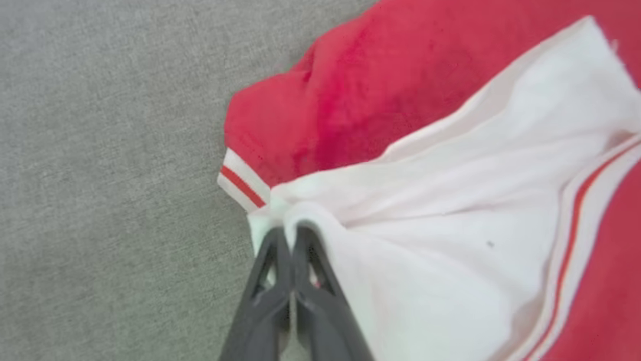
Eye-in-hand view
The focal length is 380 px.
How far back from the lens is pixel column 11, row 105? Tell me briefly. Answer: The range from the camera to pixel column 11, row 105 is 7.1 in.
Depth reading at pixel column 468, row 95? Tell me briefly. Answer: Seen from the camera, pixel column 468, row 95 lies at a depth of 7.2 in.
What's the range from the camera to pixel column 79, row 285? Tell me briefly. Answer: In camera coordinates, pixel column 79, row 285 has a depth of 6.3 in.
how far away is pixel column 11, row 105 from pixel column 355, row 122
Tell me briefly. Answer: distance from pixel column 355, row 122 to pixel column 11, row 105 is roughly 6.9 in
